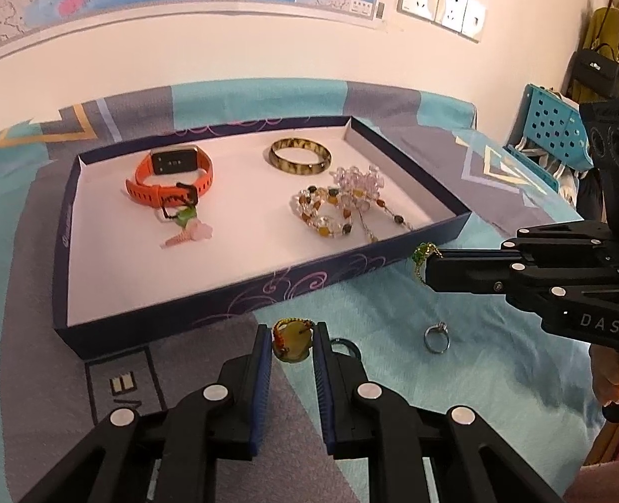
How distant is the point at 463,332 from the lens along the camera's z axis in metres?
0.186

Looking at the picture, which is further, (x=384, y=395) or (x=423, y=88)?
(x=423, y=88)

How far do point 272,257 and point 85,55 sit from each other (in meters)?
0.328

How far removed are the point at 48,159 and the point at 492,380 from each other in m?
0.490

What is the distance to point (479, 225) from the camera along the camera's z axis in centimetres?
28.0

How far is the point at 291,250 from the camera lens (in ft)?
0.687

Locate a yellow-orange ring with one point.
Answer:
(291, 338)

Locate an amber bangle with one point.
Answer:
[300, 156]

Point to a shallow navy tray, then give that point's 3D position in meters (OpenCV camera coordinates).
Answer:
(206, 305), at (-0.051, 0.027, 0.145)

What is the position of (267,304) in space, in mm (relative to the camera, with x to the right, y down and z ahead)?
(-24, 31, 175)

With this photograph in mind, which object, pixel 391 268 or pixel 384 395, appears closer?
pixel 384 395

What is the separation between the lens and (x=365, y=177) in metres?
0.272

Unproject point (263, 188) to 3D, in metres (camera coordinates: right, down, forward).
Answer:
(-0.039, -0.054, 0.254)

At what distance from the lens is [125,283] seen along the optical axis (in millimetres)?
164

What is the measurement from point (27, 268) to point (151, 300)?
11.3cm

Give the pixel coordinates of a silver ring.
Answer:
(436,336)

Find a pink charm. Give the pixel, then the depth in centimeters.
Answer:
(191,233), 19.7 centimeters

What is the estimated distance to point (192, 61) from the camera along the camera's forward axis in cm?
30.8

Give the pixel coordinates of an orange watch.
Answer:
(172, 175)

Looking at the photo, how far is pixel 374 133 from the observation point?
315 mm

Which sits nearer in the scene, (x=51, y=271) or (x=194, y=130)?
(x=51, y=271)

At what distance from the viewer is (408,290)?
205 millimetres
